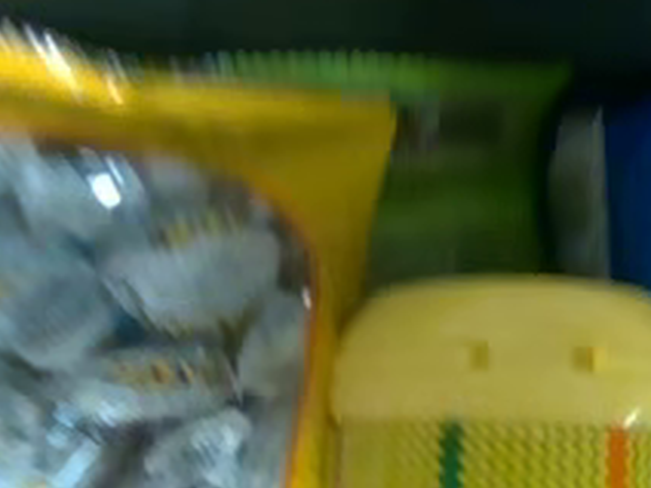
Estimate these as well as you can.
What depth does the camera see point (311, 428) at (cm)? Roughly is fine. Reply in plain English. -> Somewhere near 15 centimetres.
Measure the straight-line distance from point (299, 29) to point (425, 293). Use cm. Roughly is fine. Reply in plain English. -> The distance is about 6 centimetres.
What depth would a depth sensor at the camera report for point (492, 474) (cm)? Roughly is fine. Reply in plain English. -> It's roughly 13 centimetres from the lens.
Camera distance of point (425, 293) (cm)? Roughly is fine. Reply in plain English. -> Looks like 14 centimetres.
I want to know how far point (591, 244) is from the camera. Use cm. Roughly is fine. Reply in plain English. -> Its depth is about 19 centimetres.
